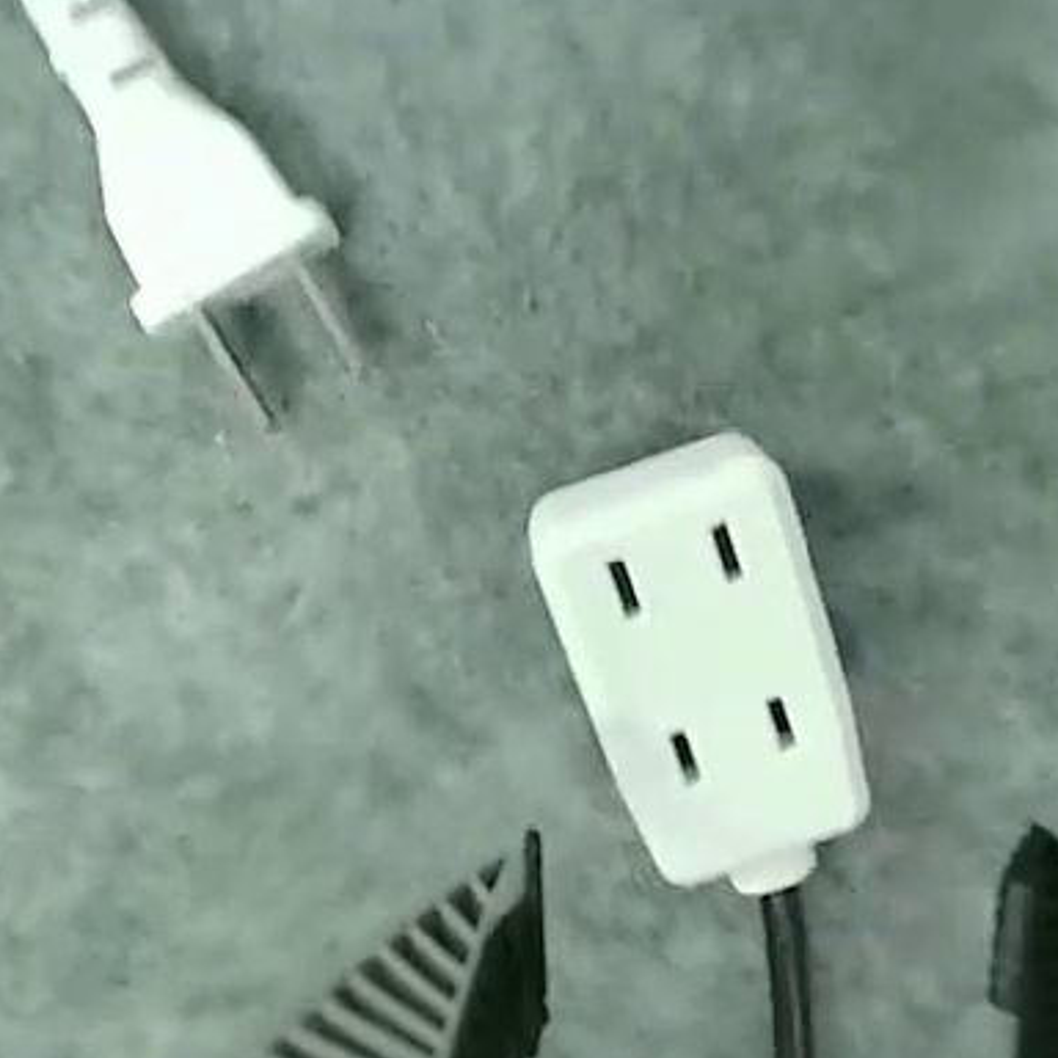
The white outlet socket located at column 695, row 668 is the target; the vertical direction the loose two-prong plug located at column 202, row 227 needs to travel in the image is down.
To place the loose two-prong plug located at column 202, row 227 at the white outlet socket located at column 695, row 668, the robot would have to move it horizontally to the right in the image.
